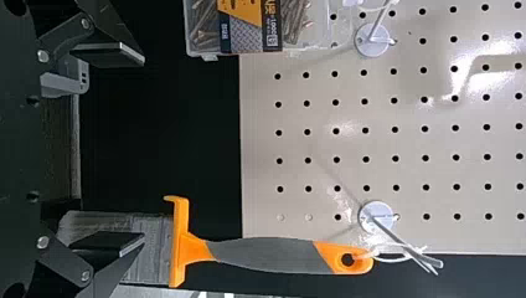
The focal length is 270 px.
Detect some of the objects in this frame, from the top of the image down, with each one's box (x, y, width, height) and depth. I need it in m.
- white pegboard: [241, 0, 285, 255]; 0.273 m
- metal pegboard hook: [355, 0, 44, 57]; 0.273 m
- orange gray scraper: [165, 196, 208, 92]; 0.191 m
- metal pegboard hook: [359, 201, 85, 75]; 0.275 m

